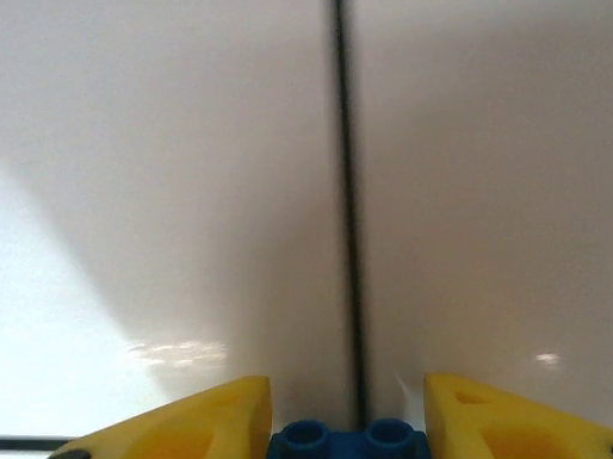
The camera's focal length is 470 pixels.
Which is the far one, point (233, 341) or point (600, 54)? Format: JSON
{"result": "point (233, 341)"}
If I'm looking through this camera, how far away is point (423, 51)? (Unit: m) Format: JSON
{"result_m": 0.082}
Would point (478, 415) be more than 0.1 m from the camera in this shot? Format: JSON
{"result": false}
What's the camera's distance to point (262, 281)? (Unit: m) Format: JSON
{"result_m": 0.096}
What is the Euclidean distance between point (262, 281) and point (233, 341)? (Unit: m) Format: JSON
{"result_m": 0.015}
